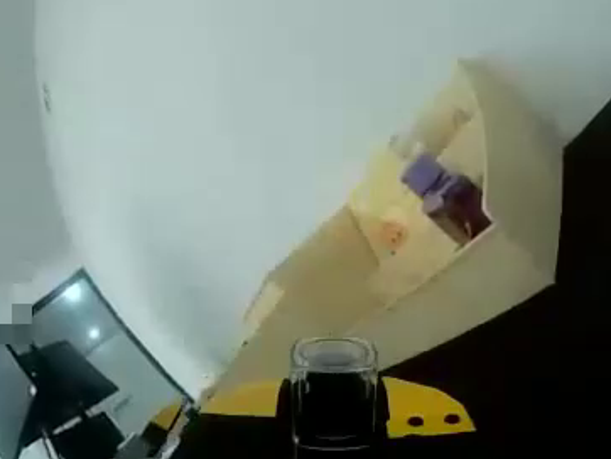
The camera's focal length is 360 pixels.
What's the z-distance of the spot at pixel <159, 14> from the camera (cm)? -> 55.8 cm
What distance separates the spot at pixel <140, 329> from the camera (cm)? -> 209.7 cm
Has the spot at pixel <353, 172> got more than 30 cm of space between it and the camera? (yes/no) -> Yes
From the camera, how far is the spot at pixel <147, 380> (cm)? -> 224.7 cm
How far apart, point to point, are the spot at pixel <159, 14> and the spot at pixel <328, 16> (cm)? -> 39.1 cm
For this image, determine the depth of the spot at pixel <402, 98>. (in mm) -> 387 mm
